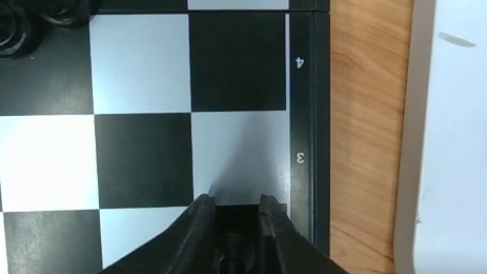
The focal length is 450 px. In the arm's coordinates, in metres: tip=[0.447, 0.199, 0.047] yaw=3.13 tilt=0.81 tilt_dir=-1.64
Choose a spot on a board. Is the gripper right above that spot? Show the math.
Board: pixel (6, 168)
Spot straight below the gripper: (236, 203)
Error right in the picture ≈ -0.076 m
Error up in the picture ≈ 0.012 m
Picture right, in the arm's axes = (cos(yaw), sin(yaw)) = (cos(3.13), sin(3.13)) = (-1.000, 0.012)
Picture up, in the arm's axes = (-sin(yaw), cos(yaw)) = (-0.012, -1.000)
Move = error right · picture right + error up · picture up = -0.076 · (-1.000, 0.012) + 0.012 · (-0.012, -1.000) = (0.076, -0.013) m
New position = tip + move = (0.447, 0.199) + (0.076, -0.013) = (0.523, 0.186) m
Length of the move = √(0.076² + (-0.013)²) = 0.077 m
Lined up (within 0.02 m)? 0.077 ≥ 0.02, so no
